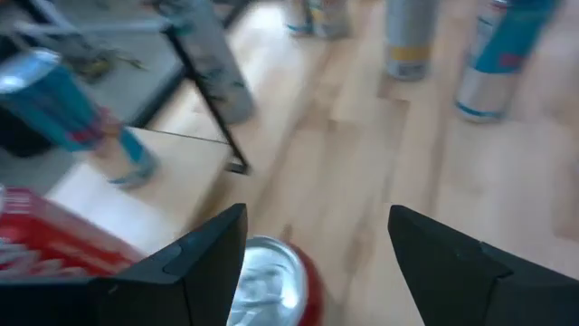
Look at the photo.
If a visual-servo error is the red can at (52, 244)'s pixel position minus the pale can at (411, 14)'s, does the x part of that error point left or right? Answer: left
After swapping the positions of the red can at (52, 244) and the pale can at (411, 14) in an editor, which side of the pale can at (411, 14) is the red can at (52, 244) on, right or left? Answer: right
